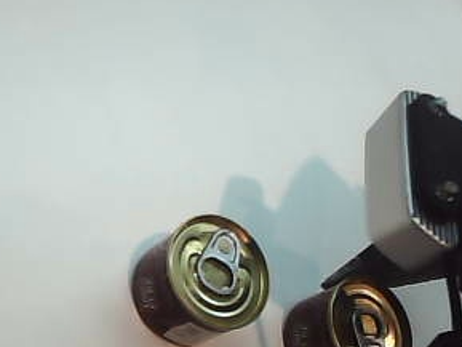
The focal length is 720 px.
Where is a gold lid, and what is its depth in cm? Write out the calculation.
Position in the image: (219, 280)
Opposite edges: (183, 224), (252, 320)
Apparent size = sqrt((252 - 183)^2 + (320 - 224)^2) = 118 px
Real size ≈ 5.2 cm
Depth = focal length * real size / apparent size = 720 * 5.2 / 118 = 31.7 cm
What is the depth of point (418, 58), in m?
0.517
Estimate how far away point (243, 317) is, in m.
0.318
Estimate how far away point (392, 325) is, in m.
0.364
